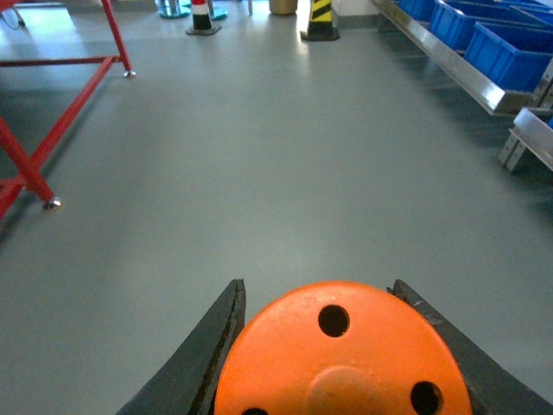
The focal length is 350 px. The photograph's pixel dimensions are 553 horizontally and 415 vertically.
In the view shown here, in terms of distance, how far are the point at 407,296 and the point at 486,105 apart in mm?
1859

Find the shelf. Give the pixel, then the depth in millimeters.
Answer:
[457, 65], 1794 millimeters

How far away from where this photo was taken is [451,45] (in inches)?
75.65

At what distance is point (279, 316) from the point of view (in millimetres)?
67

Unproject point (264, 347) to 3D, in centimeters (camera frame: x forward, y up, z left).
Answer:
(6.3, -2.4, 0.3)

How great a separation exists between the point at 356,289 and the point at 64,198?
6.154 feet

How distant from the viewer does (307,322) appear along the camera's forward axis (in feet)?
0.22

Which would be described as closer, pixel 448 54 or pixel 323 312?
pixel 323 312

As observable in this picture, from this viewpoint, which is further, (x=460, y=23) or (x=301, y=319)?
(x=460, y=23)

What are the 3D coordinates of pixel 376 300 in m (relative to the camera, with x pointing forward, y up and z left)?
(0.069, -0.017, -0.019)

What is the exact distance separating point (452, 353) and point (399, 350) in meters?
0.01

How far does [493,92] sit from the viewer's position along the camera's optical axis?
1557 millimetres

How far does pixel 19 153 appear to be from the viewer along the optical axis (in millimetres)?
1362

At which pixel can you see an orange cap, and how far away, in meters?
(341,354), 0.063 meters

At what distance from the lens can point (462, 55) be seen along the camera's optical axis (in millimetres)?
1863

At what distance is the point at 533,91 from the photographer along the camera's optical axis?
62.79 inches

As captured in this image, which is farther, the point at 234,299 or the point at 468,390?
the point at 234,299

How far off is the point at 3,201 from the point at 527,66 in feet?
7.53

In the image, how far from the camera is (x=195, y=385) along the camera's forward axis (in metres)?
0.07
